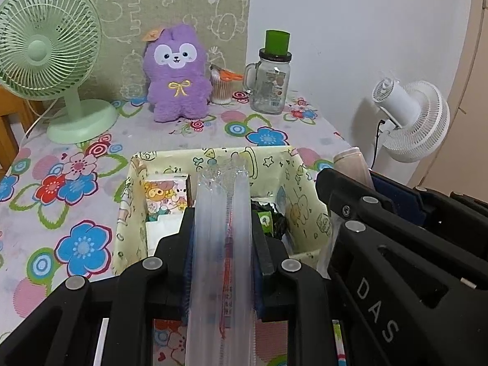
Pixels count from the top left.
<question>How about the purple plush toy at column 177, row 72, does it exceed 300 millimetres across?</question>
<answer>No</answer>
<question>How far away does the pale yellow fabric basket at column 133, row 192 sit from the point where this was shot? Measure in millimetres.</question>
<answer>Around 249 millimetres</answer>
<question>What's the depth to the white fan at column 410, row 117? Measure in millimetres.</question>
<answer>Around 617 millimetres</answer>
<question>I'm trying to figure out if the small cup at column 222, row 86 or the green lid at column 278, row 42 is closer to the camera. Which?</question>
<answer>The green lid</answer>
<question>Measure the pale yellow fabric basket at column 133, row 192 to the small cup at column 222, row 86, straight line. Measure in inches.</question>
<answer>Around 15.3 inches</answer>
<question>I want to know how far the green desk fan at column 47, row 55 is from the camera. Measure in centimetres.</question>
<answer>Around 31.4 centimetres</answer>
